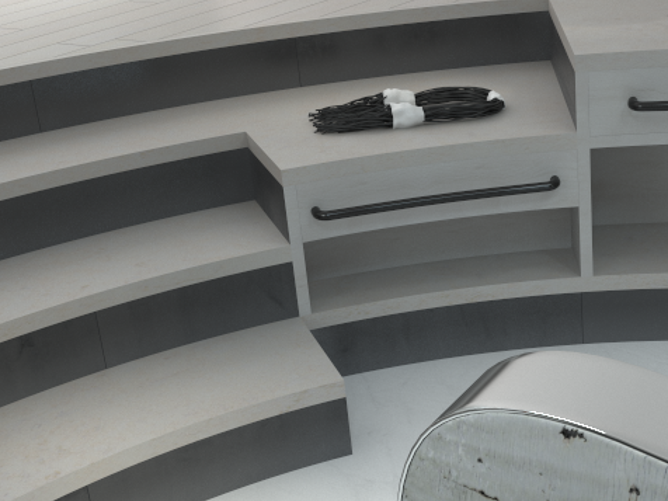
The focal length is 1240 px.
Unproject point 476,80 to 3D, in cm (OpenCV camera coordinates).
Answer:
(37, -44, 324)

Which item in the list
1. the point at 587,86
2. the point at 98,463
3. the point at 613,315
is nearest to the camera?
the point at 98,463

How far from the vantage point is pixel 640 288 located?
284 cm

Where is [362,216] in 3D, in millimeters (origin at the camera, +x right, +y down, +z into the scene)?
(65, -74, 2766)

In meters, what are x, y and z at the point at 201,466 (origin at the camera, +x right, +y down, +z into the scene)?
(-0.26, 0.42, 2.43)

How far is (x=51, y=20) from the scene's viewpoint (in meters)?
3.65

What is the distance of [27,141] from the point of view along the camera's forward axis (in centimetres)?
311

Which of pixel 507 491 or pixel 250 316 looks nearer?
pixel 507 491

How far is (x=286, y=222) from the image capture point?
8.97 ft

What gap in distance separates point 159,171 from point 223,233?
9.3 inches

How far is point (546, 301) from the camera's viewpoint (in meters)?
2.88

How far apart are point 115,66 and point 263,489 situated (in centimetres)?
125

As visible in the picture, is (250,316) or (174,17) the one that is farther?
(174,17)

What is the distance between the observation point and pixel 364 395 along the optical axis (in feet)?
9.17

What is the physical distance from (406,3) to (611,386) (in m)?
2.19

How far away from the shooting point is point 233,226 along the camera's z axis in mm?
2896

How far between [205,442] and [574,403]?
1219 millimetres

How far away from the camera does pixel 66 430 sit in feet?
7.97

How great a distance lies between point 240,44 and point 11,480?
142 cm

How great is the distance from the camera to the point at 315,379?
2513 millimetres

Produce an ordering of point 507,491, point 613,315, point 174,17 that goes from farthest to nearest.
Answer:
point 174,17
point 613,315
point 507,491

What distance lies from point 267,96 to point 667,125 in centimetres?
109

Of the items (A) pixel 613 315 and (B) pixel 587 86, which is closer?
(B) pixel 587 86
